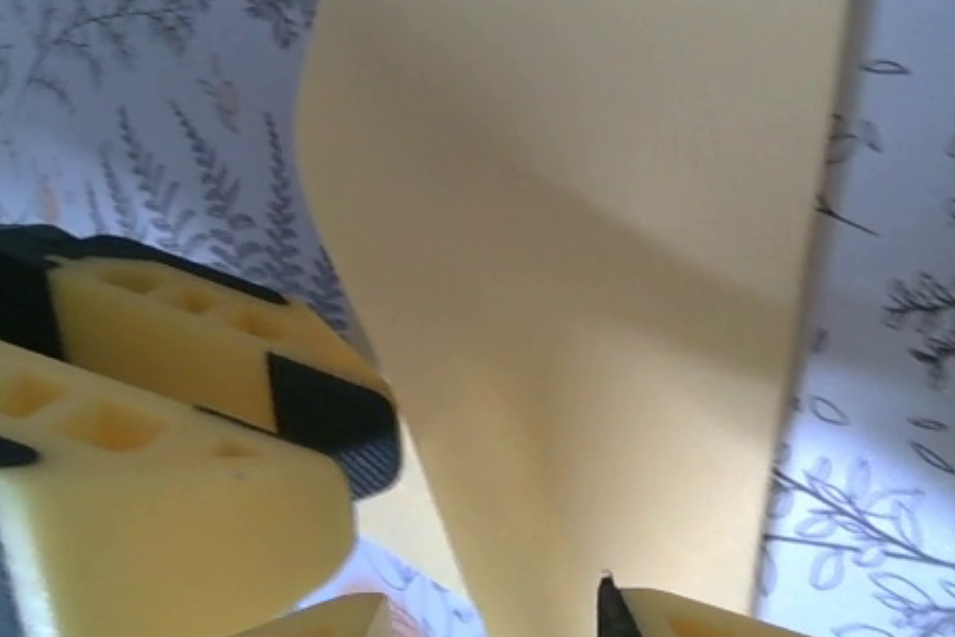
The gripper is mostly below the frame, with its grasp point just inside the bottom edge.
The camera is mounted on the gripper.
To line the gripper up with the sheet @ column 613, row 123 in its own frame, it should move 18 mm to the right and 45 mm up.
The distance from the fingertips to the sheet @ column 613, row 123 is 74 mm.
